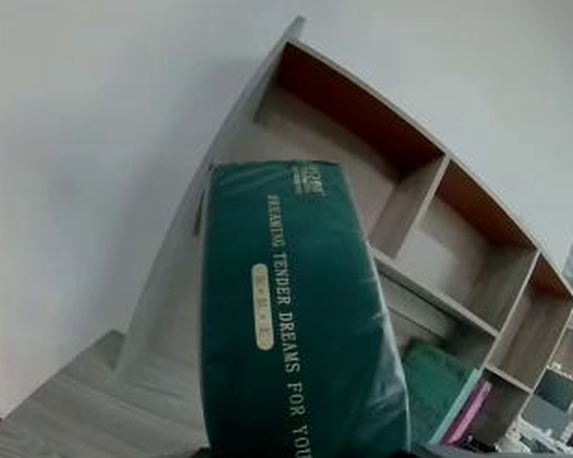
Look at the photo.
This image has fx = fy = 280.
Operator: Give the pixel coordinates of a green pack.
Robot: (294, 346)
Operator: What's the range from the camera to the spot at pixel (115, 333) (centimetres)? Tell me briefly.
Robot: It's 44.8 cm away.
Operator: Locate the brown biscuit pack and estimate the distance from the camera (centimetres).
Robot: I'd need a view that shows the brown biscuit pack, and this one doesn't.
